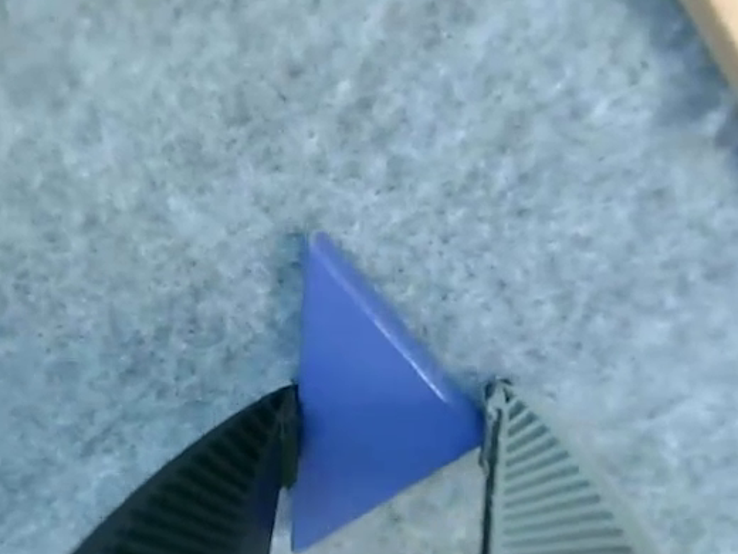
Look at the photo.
**Question:** 14 centimeters — is the dark blue triangle seen at <359, 378> closer than that to the camera? True or false?
**Answer:** true

**Question:** Guess how far the spot at <610, 344> is from the lens. Roughly is fine.
**Answer:** 11 centimeters

**Question:** How far off is the spot at <632, 202> from whoever took this picture? Roughly is fine.
**Answer:** 10 centimeters

**Question:** So how far away from us is the spot at <2, 112> in this picture? Roughly is fine.
**Answer:** 10 centimeters

**Question:** Under 7 centimeters from the camera, the spot at <408, 351>? True or false?
**Answer:** false

**Question:** How far off is the spot at <12, 199> from whoever took this picture? Roughly is fine.
**Answer:** 10 centimeters

**Question:** How far is the spot at <471, 263> from where the picture was taken? Roughly is fine.
**Answer:** 11 centimeters

**Question:** What depth would a depth sensor at the camera report for the spot at <681, 149>? Roughly is fine.
**Answer:** 10 centimeters

